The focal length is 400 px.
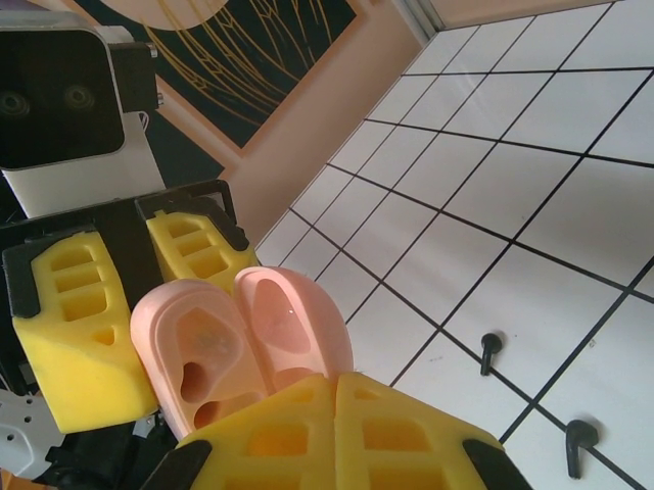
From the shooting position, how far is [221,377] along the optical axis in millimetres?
90

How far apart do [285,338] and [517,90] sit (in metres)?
0.484

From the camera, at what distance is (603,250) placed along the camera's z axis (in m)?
0.297

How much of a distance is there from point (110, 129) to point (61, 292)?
6.3 centimetres

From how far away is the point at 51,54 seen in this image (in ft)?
0.393

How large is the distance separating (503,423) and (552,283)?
11.2cm

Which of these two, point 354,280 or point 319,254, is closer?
point 354,280

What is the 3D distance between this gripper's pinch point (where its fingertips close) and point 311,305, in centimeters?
2.4

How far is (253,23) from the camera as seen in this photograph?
639 millimetres

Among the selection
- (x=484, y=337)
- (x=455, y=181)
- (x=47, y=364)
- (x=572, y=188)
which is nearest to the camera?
(x=47, y=364)

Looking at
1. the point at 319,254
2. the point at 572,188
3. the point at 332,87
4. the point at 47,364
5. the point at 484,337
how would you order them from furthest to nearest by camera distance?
the point at 332,87
the point at 319,254
the point at 572,188
the point at 484,337
the point at 47,364

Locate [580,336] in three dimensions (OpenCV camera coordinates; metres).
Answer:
(0.175, 0.060, 0.275)

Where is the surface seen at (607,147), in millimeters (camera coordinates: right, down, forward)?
(241, -88, 343)

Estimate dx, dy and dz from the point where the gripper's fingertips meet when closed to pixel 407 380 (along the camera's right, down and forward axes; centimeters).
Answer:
(6.7, 7.9, 25.5)

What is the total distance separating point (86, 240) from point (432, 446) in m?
0.115

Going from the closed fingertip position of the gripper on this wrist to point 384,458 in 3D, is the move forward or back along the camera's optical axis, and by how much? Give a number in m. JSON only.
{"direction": "back", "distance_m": 0.034}

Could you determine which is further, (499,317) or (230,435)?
(499,317)

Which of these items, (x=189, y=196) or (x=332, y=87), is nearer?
(x=189, y=196)

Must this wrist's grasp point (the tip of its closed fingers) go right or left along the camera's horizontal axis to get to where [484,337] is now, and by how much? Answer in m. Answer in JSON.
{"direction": "right", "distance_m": 0.121}

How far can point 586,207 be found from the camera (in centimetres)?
32.6

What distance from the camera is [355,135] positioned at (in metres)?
0.685

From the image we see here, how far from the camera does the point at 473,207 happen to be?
1.345 ft

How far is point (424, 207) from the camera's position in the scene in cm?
46.2

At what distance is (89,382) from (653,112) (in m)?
0.430

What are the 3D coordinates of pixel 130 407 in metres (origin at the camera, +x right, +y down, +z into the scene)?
(-0.045, 0.037, 0.093)

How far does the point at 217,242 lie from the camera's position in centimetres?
13.1

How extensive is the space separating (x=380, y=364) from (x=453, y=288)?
9.8 centimetres
